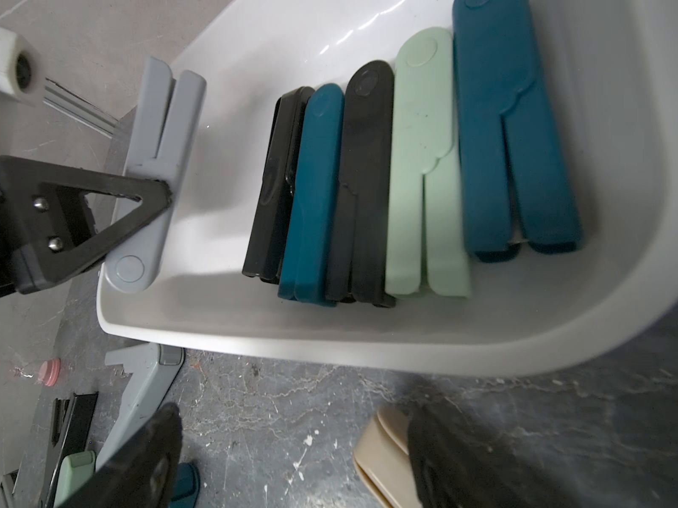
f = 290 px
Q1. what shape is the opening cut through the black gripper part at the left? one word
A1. triangular

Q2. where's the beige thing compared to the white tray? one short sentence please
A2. the beige thing is on the dark countertop, outside the white tray.

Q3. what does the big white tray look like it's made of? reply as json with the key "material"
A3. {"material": "plastic"}

Q4. Could you figure out which of the mint green plier located at (420, 162) and the black plier located at (275, 185) is farther away?
A4. The black plier is further away.

